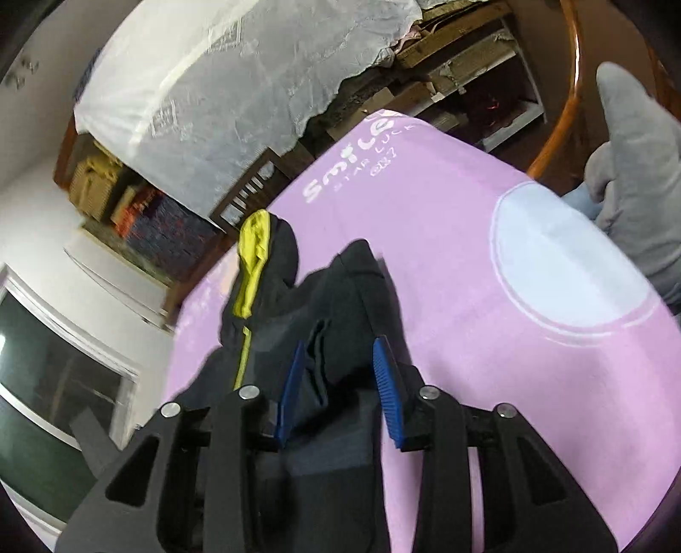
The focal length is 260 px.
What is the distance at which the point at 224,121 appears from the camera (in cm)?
85.1

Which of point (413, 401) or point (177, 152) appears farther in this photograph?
point (177, 152)

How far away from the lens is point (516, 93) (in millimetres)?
874

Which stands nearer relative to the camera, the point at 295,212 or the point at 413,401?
the point at 413,401

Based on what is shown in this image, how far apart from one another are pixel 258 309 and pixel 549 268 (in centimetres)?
34.9

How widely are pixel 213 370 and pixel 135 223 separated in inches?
55.54

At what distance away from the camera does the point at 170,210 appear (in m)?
1.22

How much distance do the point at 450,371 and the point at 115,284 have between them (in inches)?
65.88

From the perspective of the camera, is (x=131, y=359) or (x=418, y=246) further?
(x=131, y=359)

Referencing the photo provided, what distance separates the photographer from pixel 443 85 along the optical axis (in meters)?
0.81

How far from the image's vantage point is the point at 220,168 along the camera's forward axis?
3.206 feet

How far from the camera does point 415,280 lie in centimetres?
22.8

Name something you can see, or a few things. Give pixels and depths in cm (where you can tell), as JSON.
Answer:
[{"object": "white lace-covered shelf", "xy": [238, 85]}, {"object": "wooden chair", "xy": [251, 187], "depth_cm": 91.2}, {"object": "window", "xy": [47, 383]}]

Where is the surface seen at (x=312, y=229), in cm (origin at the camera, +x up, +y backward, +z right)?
(8.3, -43.0, -4.1)

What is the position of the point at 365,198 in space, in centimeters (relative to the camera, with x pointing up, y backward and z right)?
(11.7, -36.6, 4.1)

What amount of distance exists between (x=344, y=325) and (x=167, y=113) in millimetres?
1154

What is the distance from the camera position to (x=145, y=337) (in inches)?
47.04

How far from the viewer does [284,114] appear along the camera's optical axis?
89.2 cm
